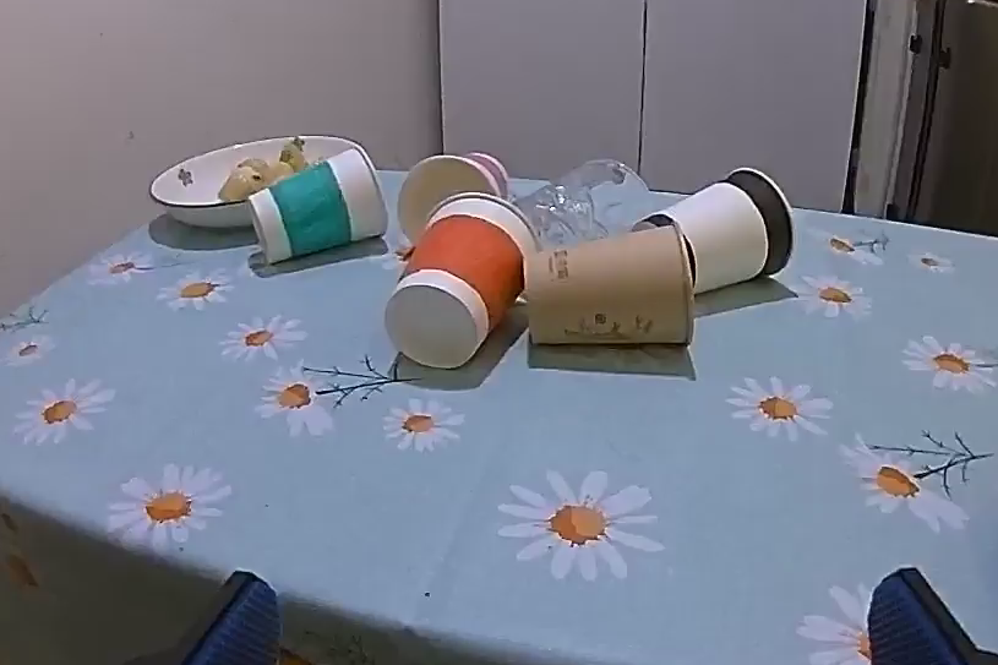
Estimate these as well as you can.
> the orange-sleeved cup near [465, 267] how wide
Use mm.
61
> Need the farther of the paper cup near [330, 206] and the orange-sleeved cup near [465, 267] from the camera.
paper cup
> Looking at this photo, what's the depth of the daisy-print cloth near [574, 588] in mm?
274
